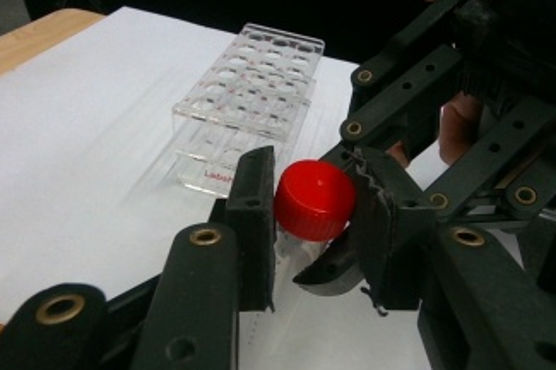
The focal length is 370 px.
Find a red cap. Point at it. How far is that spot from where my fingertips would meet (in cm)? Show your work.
Where the fingertips would meet: pixel (310, 191), depth ≈ 11.4 cm
Red cap: pixel (315, 190), depth ≈ 9.7 cm
Forward = object depth - fingertip depth = 9.7 - 11.4 = -1.7 cm
Right of the fingertips ≈ 0.0 cm
Down from the fingertips ≈ -0.1 cm
Straight-line distance = √(forward² + right² + down²) = √((-1.7)² + 0.0² + (-0.1)²) = 1.7 cm
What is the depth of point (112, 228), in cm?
25.7
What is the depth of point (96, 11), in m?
1.352
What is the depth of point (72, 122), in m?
0.333
